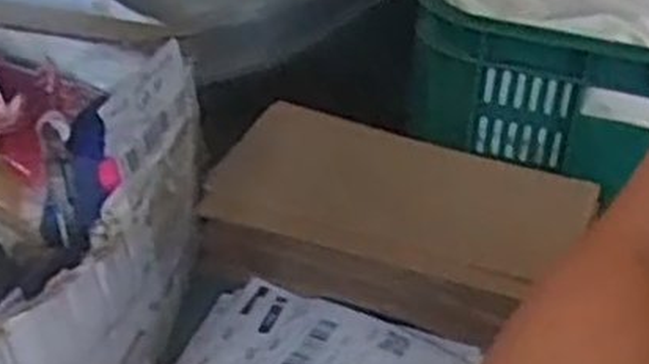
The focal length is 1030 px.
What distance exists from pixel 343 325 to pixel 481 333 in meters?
0.09

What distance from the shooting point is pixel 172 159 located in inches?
24.83

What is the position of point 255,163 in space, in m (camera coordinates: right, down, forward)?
(-0.048, -0.013, 0.735)

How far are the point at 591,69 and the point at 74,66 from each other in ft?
1.18

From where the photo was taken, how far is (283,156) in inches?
29.44

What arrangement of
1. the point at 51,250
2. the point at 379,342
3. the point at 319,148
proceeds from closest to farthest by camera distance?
the point at 51,250
the point at 379,342
the point at 319,148

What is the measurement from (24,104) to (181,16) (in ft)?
1.11

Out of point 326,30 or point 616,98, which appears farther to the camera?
point 326,30

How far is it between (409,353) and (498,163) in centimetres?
16.2

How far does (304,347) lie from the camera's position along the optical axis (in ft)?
2.26

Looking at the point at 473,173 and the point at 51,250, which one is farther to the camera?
the point at 473,173

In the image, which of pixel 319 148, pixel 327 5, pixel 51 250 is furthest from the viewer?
pixel 327 5

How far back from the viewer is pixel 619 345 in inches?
12.87

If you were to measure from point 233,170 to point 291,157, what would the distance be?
0.05 metres

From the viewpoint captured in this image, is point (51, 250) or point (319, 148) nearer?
point (51, 250)

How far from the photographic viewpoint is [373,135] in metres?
0.78

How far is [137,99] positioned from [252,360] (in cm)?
19.4

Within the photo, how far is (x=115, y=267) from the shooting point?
0.57m

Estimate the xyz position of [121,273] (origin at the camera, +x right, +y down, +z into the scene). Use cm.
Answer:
(-11.1, 5.1, 58.2)

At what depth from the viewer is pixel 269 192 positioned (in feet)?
2.36

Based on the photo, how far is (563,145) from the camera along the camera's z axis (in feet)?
2.46

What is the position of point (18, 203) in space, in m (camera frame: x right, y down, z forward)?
(-0.185, 0.013, 0.646)

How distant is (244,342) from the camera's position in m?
0.70
